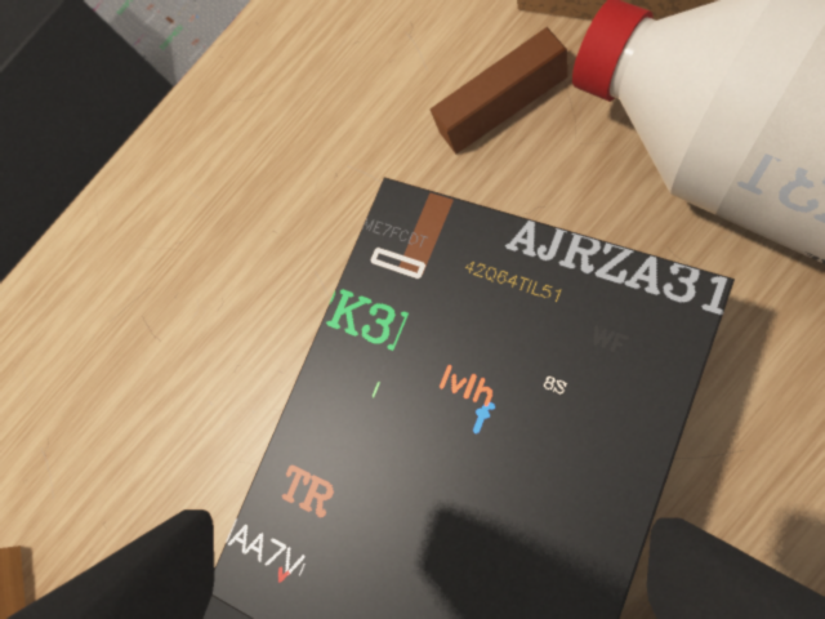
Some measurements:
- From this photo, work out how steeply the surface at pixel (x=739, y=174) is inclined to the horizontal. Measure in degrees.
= 64
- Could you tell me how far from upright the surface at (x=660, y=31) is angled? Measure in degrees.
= 54
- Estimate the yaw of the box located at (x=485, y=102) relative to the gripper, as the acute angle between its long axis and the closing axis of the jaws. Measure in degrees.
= 33
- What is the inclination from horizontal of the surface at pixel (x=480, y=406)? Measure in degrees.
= 0
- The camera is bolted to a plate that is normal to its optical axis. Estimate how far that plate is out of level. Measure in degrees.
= 20
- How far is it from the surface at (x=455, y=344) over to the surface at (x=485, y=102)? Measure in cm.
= 10
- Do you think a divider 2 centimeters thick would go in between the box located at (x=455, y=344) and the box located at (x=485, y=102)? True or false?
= True
